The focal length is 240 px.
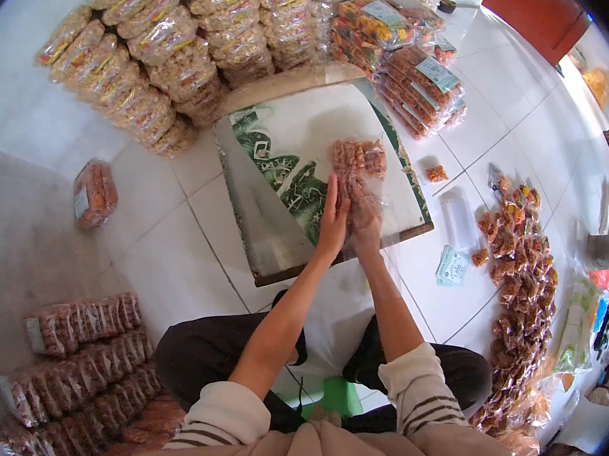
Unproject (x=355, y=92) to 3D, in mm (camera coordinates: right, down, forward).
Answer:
(121, -313, 488)

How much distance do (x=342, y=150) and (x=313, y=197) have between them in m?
0.111

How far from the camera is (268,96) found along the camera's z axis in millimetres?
488

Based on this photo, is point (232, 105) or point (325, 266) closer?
point (325, 266)

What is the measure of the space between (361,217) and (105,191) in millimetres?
881

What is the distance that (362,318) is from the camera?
631 mm

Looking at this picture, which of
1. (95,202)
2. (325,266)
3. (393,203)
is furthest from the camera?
(95,202)

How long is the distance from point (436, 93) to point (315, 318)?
65.3cm

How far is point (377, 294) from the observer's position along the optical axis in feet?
1.264

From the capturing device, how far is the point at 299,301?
36.5 cm

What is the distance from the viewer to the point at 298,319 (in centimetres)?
35.5

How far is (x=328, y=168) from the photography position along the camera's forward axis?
19.10 inches

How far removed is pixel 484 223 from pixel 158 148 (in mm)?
1040

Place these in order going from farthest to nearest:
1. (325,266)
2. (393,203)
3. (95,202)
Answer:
(95,202), (393,203), (325,266)

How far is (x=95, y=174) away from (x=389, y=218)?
0.988m

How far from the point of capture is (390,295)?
374mm

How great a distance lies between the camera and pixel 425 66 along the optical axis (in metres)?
0.449

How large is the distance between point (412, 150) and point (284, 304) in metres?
0.608

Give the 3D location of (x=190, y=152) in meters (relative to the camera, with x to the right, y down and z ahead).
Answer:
(-0.364, -0.248, 0.688)

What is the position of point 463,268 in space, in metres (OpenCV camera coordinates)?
(0.481, 0.116, 0.605)

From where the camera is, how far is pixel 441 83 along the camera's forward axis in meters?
0.440

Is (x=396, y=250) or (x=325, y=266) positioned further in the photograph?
(x=396, y=250)

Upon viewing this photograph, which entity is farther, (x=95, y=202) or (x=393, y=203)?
(x=95, y=202)
